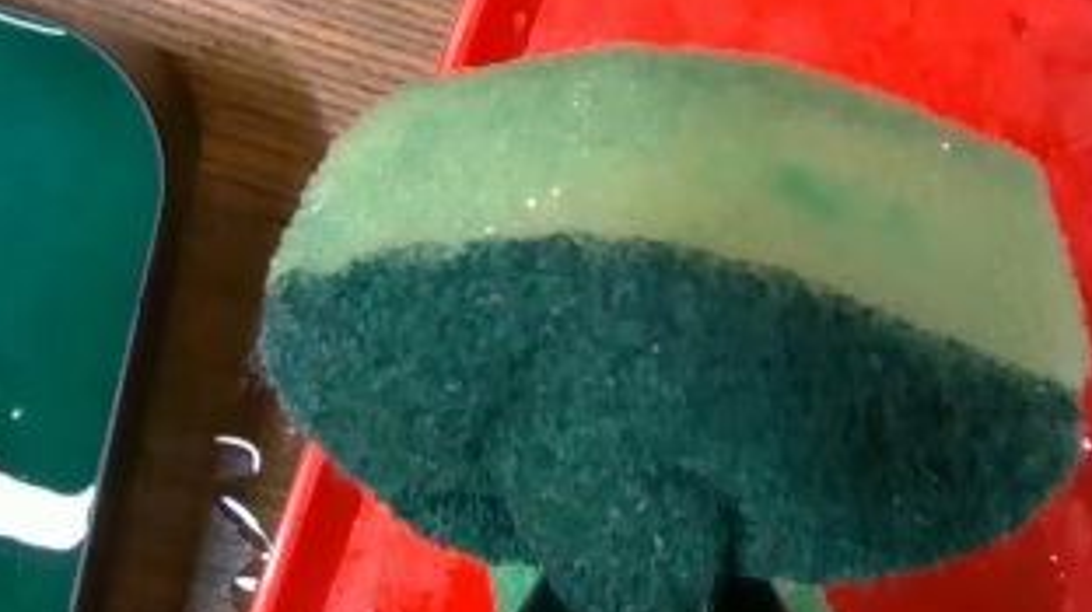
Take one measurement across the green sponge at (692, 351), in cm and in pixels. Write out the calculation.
Actual size ≈ 4.2 cm
Endpoints: (557, 60), (799, 580)
Size in the image = √((799 - 557)² + (580 - 60)²) = 574 px
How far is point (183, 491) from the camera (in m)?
0.239
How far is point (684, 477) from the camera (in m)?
0.079
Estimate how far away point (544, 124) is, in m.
0.078
